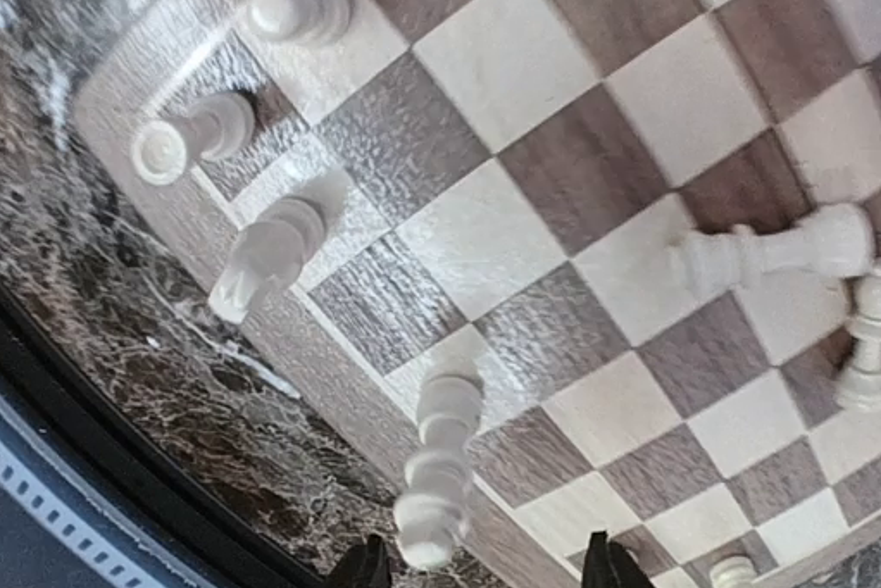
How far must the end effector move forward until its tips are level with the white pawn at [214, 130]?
I'd say 2.2 in.
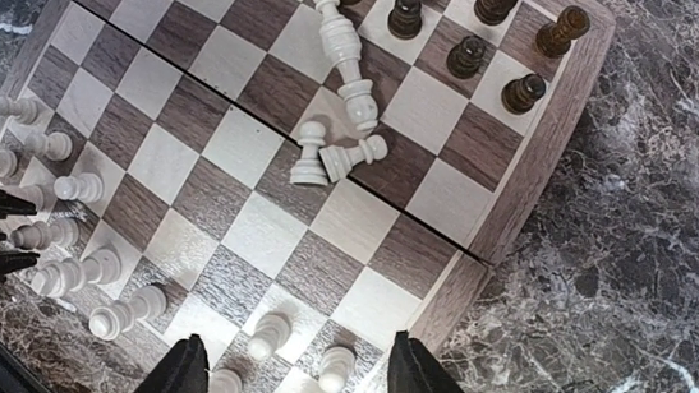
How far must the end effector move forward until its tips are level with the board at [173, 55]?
I'd say 5.8 in.
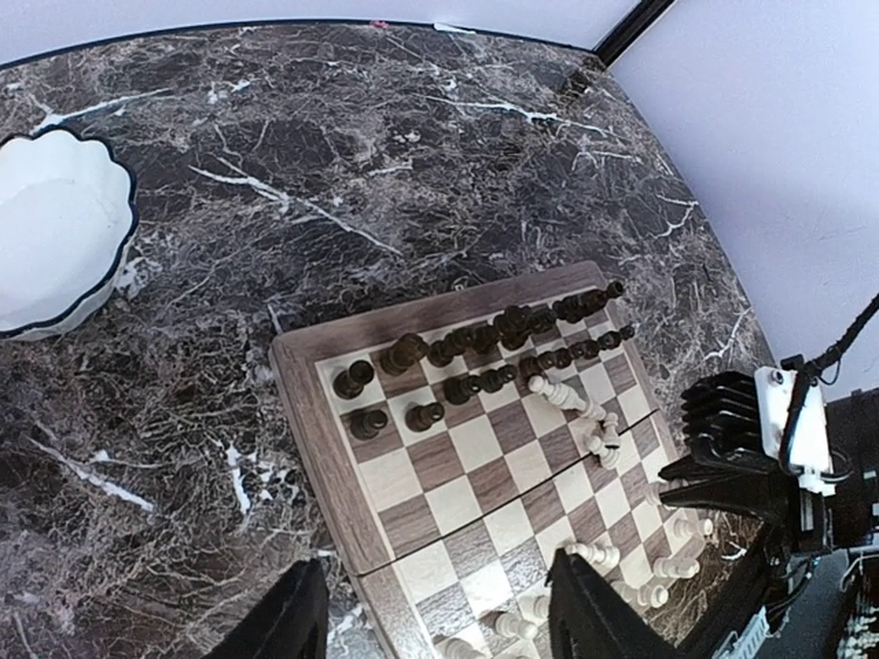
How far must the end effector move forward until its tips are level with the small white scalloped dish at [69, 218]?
I'd say 7.3 in.
